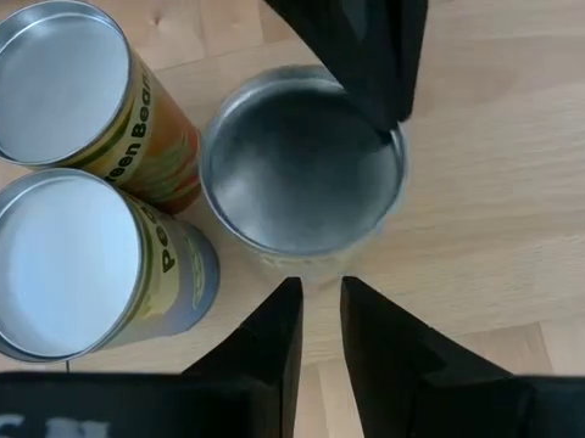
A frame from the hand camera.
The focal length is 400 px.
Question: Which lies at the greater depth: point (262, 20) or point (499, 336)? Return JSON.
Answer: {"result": "point (262, 20)"}

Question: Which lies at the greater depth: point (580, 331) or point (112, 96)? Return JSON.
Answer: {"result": "point (580, 331)"}

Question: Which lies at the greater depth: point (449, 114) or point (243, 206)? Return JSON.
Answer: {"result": "point (449, 114)"}

